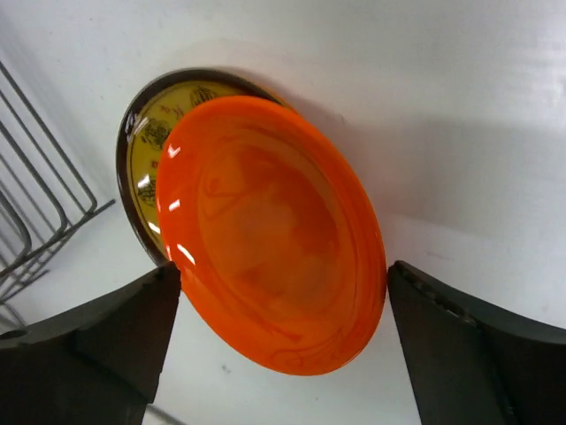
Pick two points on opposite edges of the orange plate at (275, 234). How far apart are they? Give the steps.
Actual size ≈ 13.7 cm
Opposite edges: (214, 99), (330, 371)
Apparent size = √((330 − 214)² + (371 − 99)²) = 296 px
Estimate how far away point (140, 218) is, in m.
0.233
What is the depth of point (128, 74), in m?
0.214
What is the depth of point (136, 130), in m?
0.205
